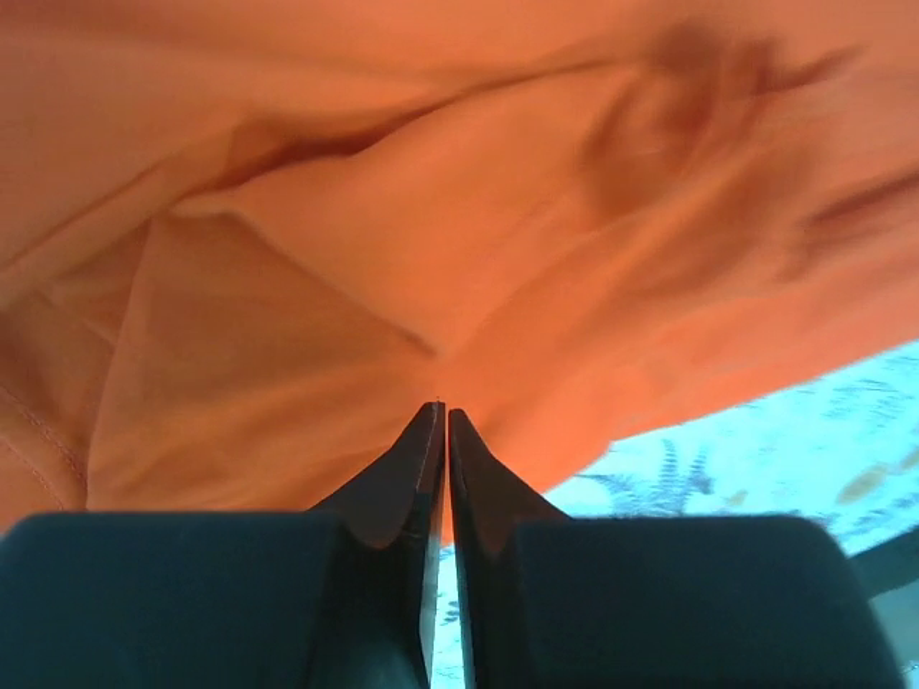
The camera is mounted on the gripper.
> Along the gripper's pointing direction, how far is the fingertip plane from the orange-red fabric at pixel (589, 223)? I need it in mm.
I'd say 45 millimetres.
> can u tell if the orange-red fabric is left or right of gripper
Pretty sure it's right.
